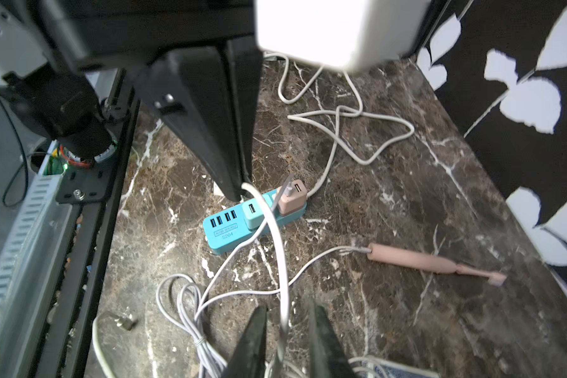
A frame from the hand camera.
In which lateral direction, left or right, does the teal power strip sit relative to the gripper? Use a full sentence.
To reach the teal power strip, the hand has to go left.

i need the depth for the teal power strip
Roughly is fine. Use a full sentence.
The estimated depth of the teal power strip from the camera is 312 millimetres.

